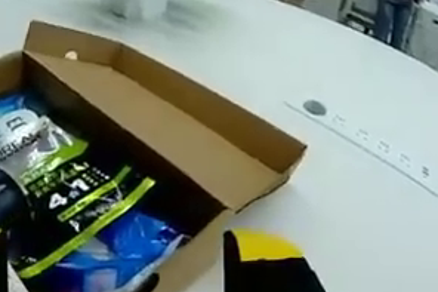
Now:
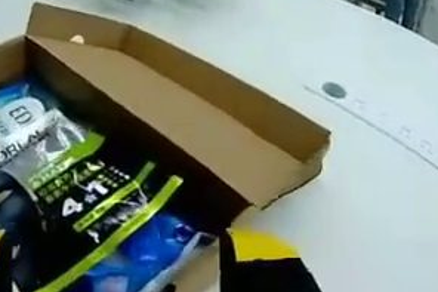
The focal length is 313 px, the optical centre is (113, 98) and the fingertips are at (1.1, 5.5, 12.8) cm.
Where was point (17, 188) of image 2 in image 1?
[10, 183]
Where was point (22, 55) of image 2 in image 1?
[20, 70]
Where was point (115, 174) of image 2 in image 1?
[97, 174]
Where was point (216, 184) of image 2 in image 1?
[195, 190]
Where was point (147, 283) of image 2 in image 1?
[133, 276]
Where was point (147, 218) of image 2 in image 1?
[121, 212]
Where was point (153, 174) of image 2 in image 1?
[129, 175]
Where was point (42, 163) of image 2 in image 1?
[33, 162]
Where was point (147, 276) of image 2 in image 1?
[133, 270]
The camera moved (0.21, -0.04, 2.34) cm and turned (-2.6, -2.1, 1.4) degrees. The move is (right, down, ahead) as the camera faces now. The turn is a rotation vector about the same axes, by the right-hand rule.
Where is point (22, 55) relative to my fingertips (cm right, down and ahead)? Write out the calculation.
Match in image 1: (20, 70)
Lens distortion: small
With the camera's turn undone = (20, 70) rotated by (2.6, 2.1, -1.4) degrees = (31, 58)
Disparity in x = 31 - 22 = 9 px, too small to triangulate
Depth by eye: about 34.1 cm
Right of the camera: about -10.2 cm
Down from the camera: about -4.9 cm
Offset = (right, down, depth) - fingertips = (-10.2, -4.9, 34.1) - (1.1, 5.5, 12.8) = (-11.3, -10.4, 21.3) cm
Between the fingers? no
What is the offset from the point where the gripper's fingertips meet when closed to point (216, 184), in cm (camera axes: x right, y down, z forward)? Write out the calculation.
Match in image 1: (195, 190)
Lens distortion: large, but it has little effect on this depth
With the camera's turn undone = (195, 190) rotated by (2.6, 2.1, -1.4) degrees = (208, 173)
Disparity in y = 173 - 184 = -11 px
Pixels from centre = 173 - 98 = 75 px
Depth = (focal length * move down - pixels from centre * move ahead) / disparity = (313 * (-0.04) - 75 * 2.34) / (-11) = (-12.52 - 175.5) / (-11) = -188.02 / (-11) = 17.1 cm
Right of the camera: about 6.1 cm
Down from the camera: about 5.0 cm
Offset = (right, down, depth) - fingertips = (6.1, 5.0, 17.1) - (1.1, 5.5, 12.8) = (5.0, -0.5, 4.3) cm
Between the fingers? no
